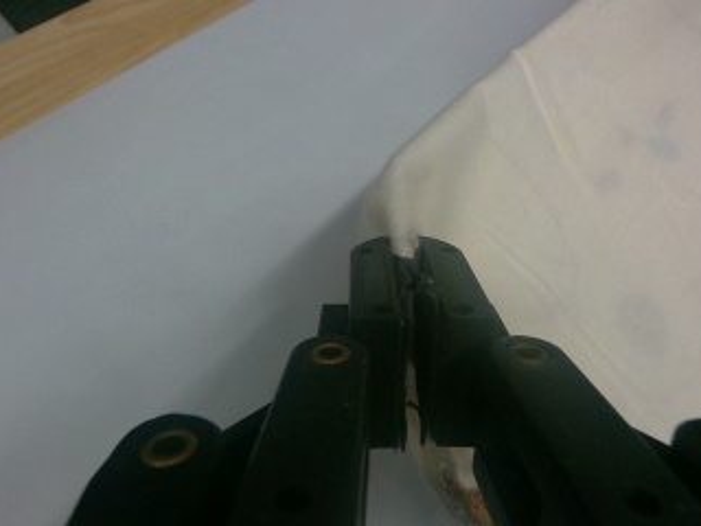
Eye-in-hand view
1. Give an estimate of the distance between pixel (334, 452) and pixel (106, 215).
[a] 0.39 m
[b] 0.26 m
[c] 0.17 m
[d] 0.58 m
c
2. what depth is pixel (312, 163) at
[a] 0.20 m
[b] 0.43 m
a
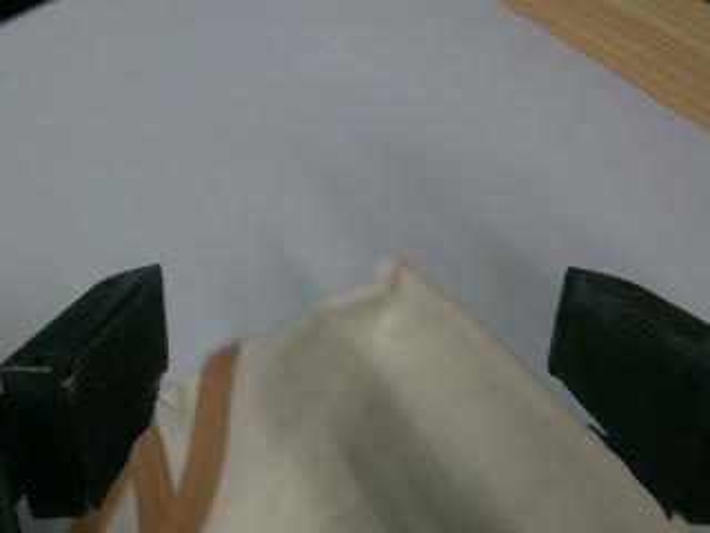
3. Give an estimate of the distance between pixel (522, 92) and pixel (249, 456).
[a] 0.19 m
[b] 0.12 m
a
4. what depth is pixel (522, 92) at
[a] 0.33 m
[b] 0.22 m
b
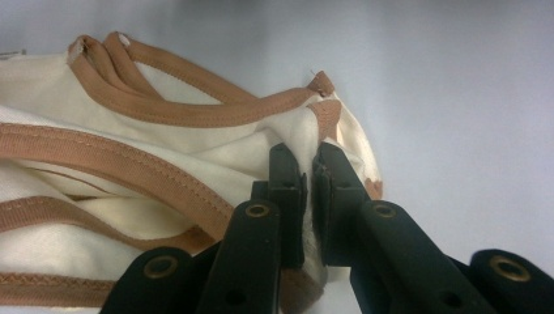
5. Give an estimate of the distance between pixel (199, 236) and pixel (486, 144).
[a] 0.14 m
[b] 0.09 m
a
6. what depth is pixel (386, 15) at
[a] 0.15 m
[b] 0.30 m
a
